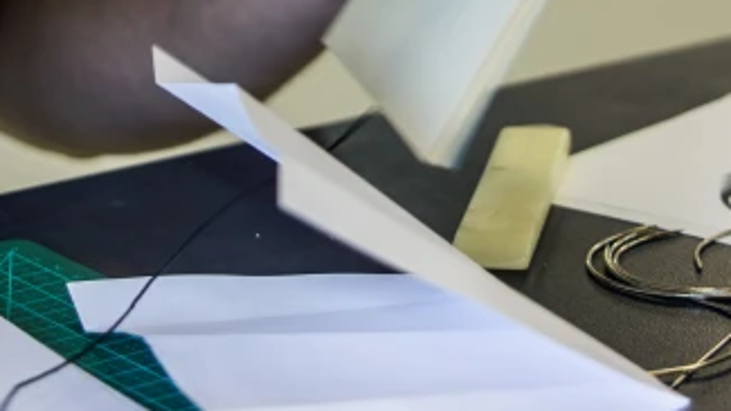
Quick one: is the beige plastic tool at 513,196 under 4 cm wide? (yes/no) yes
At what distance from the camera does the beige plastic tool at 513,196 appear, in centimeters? ~88.9 cm
